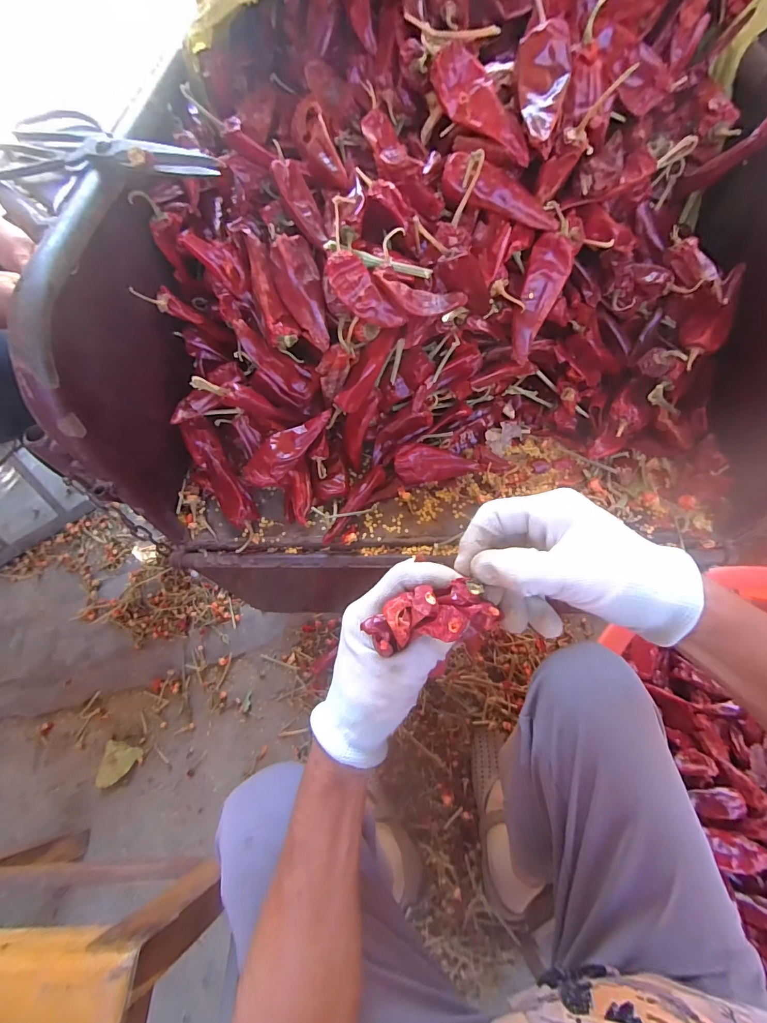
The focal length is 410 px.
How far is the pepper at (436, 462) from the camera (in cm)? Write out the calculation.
Edge pixels: (398, 477), (477, 464)
Physical span ≈ 8.0 cm
Span in the image = √((477 − 398)² + (477 − 464)²) = 80 px
Depth = focal length × physical span / span in the image = 410 × 8.0 / 80 = 41.0 cm
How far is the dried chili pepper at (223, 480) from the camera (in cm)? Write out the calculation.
Edge pixels: (189, 419), (248, 526)
Physical span ≈ 12.2 cm
Span in the image = √((248 − 189)² + (526 − 419)²) = 122 px
Depth = focal length × physical span / span in the image = 410 × 12.2 / 122 = 41.0 cm
